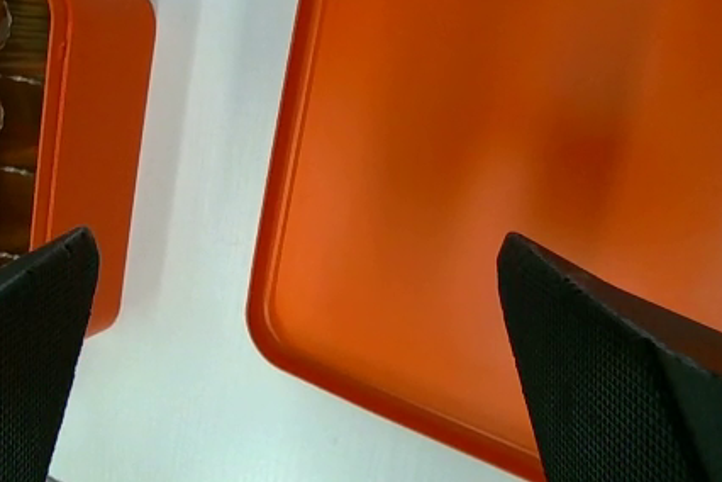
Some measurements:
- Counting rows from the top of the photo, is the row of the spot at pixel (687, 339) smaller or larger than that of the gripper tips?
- larger
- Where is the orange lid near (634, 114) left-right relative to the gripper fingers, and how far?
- 11.1 centimeters to the right
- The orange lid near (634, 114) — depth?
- roughly 22.0 centimeters
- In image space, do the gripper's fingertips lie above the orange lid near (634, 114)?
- no
